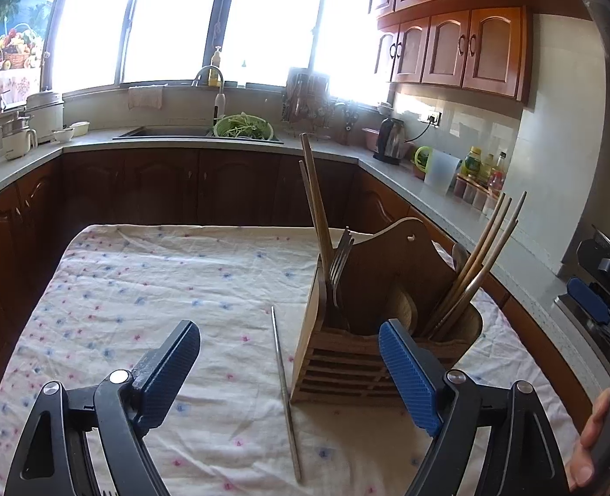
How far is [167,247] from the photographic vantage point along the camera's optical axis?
0.409 metres

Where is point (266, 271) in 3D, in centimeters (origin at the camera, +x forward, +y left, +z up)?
(41.3, 6.0, -3.6)

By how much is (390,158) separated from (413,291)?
1.209 metres

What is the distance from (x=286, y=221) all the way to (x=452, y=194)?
2.532 ft

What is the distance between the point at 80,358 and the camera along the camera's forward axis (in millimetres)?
201

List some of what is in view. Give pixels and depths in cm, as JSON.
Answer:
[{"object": "single metal chopstick", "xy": [285, 396], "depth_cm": 24.1}, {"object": "wooden holder", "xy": [369, 313], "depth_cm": 24.1}, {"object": "table", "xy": [126, 270], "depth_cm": 34.3}]

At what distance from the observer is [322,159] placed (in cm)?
116.3

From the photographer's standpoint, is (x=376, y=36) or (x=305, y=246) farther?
(x=376, y=36)

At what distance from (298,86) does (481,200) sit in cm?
109.1

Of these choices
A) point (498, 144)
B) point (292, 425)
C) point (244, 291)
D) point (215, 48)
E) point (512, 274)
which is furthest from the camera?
point (215, 48)

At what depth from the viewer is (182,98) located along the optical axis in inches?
50.98

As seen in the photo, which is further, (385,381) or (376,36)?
(376,36)

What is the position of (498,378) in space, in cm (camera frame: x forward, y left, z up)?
(28.8, -29.5, -19.1)

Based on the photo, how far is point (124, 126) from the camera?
1.266m

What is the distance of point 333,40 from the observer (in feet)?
4.815

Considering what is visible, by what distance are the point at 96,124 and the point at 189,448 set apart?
1.869 metres

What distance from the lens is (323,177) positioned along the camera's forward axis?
1.206m

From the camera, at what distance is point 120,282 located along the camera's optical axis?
319mm
